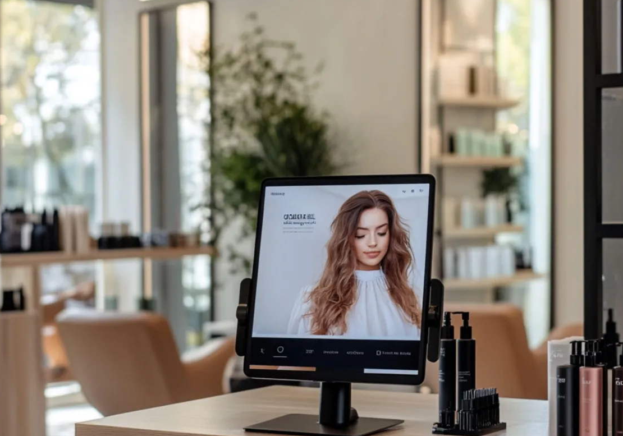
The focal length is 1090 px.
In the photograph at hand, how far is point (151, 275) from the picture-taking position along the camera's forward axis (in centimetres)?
779

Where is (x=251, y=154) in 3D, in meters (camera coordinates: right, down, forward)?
(-0.38, -0.40, 6.78)

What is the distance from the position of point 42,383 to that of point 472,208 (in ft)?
9.14

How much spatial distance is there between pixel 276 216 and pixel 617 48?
96cm

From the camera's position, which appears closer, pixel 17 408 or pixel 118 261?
pixel 17 408

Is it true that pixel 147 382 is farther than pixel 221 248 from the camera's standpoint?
No

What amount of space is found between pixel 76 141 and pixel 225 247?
1.34 metres

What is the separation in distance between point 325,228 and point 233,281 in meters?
5.37

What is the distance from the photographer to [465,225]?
6.34m

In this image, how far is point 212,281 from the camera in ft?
24.6

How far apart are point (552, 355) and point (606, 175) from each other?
74cm

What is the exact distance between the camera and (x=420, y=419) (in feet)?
7.08

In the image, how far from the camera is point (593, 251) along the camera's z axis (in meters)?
2.52

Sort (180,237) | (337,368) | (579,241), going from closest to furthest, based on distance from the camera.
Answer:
1. (337,368)
2. (579,241)
3. (180,237)

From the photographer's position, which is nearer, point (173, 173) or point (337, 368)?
point (337, 368)

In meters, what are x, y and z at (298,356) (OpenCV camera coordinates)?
(-0.02, 0.26, 2.03)

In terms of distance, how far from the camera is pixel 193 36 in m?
7.50

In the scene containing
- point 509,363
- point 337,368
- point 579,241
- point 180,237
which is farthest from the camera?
point 180,237

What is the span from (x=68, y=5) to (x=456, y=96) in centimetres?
294

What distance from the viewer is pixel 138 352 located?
15.1 ft

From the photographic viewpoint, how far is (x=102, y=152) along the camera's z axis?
25.5ft

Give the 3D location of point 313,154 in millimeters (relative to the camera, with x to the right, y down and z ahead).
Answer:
(12, -381, 6489)

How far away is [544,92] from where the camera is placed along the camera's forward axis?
6287 millimetres
